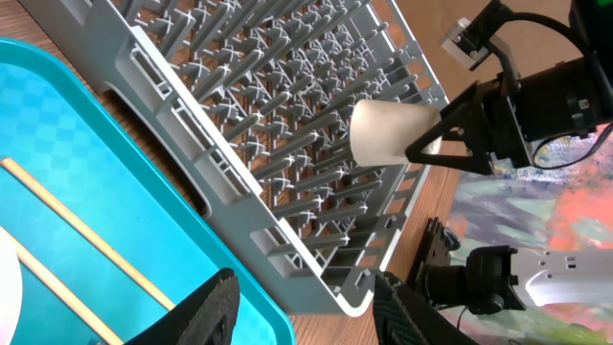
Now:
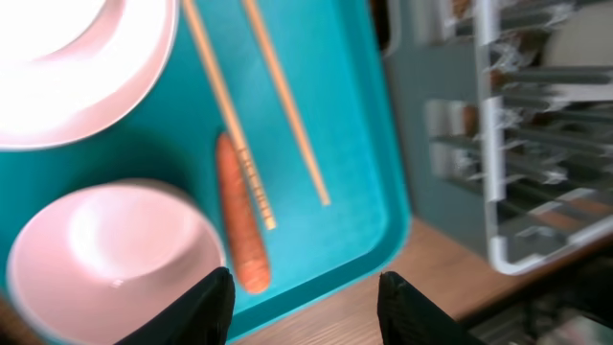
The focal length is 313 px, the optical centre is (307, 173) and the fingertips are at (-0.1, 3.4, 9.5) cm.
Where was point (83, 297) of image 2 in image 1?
out of view
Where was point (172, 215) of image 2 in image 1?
out of view
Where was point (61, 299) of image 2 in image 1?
out of view
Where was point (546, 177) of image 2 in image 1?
[343, 241]
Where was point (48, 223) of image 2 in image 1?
out of view
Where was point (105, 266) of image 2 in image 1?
out of view
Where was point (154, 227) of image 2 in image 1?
out of view
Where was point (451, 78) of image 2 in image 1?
[254, 216]
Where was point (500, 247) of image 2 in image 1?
[346, 300]
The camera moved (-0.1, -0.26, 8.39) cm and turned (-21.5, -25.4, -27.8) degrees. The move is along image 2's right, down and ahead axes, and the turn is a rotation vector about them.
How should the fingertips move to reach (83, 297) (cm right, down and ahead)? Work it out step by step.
In image 1: out of view, so can't triangulate
Depth ≈ 21.2 cm
Right of the camera ≈ -15.4 cm
Down from the camera ≈ 8.6 cm
Offset = (right, down, depth) - fingertips = (-15.4, 8.6, 21.2) - (-0.1, 3.4, 9.5) = (-15.3, 5.2, 11.7) cm
Would the fingertips close on that exact spot? no
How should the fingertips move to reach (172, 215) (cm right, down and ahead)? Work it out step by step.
In image 1: out of view, so can't triangulate
Depth ≈ 22.5 cm
Right of the camera = (x - centre x) · depth / focal length = (172 - 307) · 22.5 / 313 = -9.7 cm
Down from the camera = (y - centre y) · depth / focal length = (215 - 173) · 22.5 / 313 = 3.0 cm
Offset = (right, down, depth) - fingertips = (-9.7, 3.0, 22.5) - (-0.1, 3.4, 9.5) = (-9.6, -0.4, 13.0) cm
Would the fingertips close on that exact spot? no
